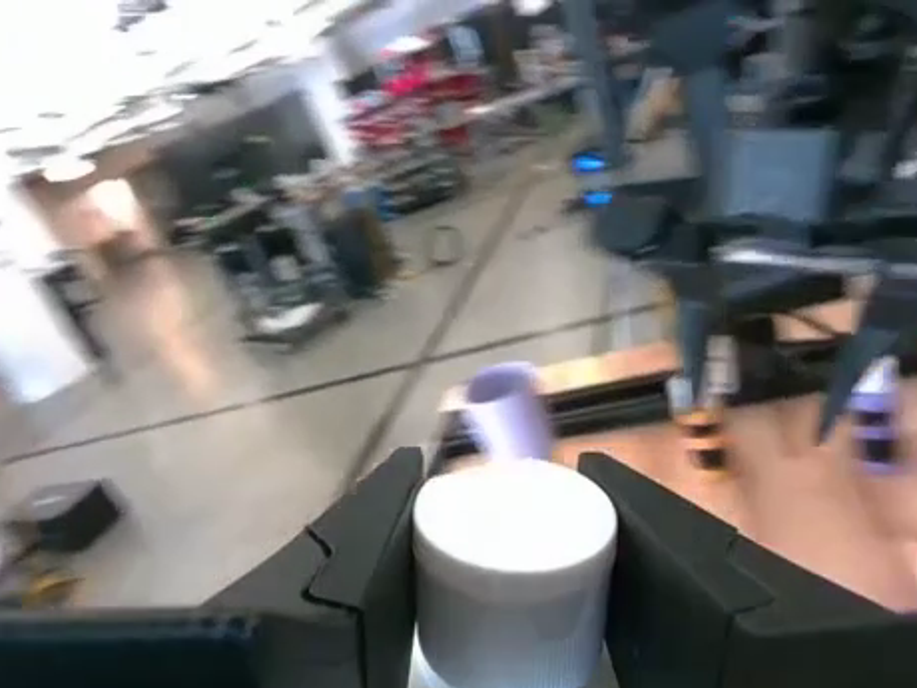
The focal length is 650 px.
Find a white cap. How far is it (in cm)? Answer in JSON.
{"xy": [513, 539], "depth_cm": 8.2}
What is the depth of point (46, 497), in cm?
308.1
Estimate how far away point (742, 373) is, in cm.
65.9
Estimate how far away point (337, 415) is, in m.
3.19
